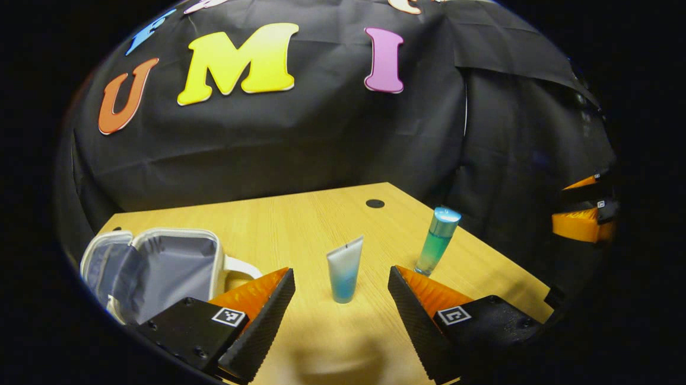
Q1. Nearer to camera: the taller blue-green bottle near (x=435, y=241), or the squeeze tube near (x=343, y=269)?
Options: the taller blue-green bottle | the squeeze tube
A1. the squeeze tube

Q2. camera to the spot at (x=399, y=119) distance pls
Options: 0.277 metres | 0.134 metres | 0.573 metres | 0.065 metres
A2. 0.573 metres

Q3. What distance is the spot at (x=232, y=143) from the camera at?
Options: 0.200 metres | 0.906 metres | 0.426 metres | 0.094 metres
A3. 0.426 metres

